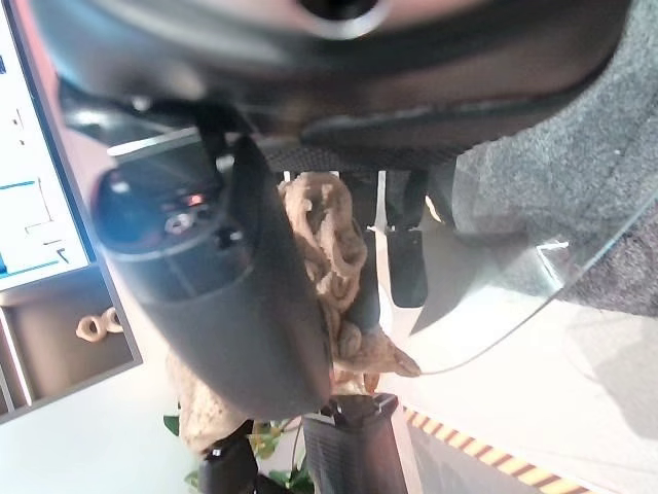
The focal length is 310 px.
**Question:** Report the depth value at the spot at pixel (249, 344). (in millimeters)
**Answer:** around 79 mm

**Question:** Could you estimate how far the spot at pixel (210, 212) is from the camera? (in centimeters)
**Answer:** around 6.0 cm

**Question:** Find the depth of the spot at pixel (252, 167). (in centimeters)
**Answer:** around 6.6 cm

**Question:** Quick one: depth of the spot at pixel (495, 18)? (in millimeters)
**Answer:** around 41 mm

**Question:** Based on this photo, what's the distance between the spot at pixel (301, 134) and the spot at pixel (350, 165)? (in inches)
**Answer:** around 0.9 in

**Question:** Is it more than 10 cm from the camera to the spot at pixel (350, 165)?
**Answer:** nope

